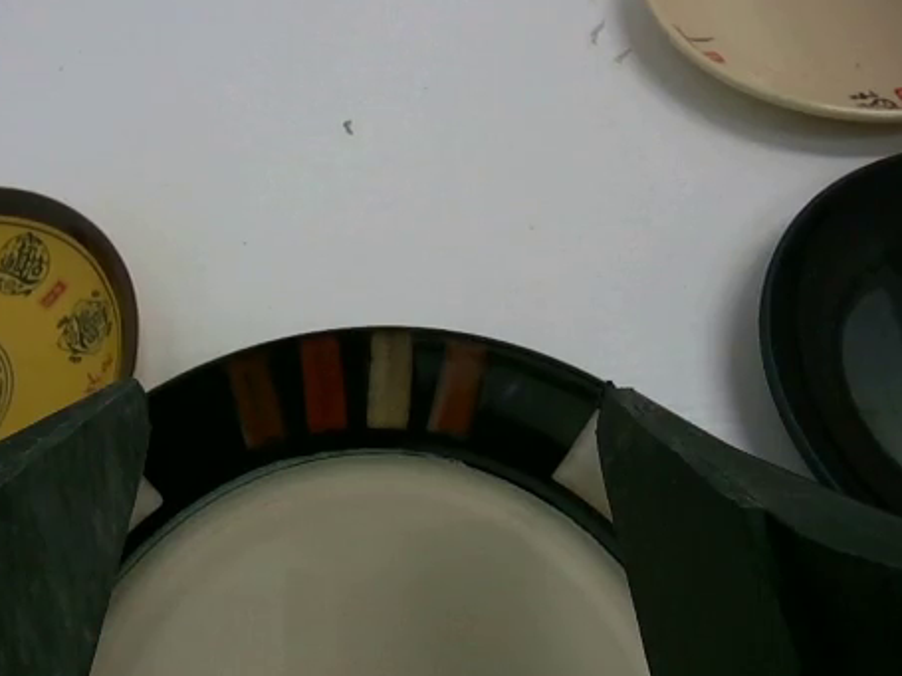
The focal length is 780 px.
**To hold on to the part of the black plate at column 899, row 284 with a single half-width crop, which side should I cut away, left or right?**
Left.

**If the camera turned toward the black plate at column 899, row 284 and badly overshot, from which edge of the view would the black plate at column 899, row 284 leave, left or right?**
Left.

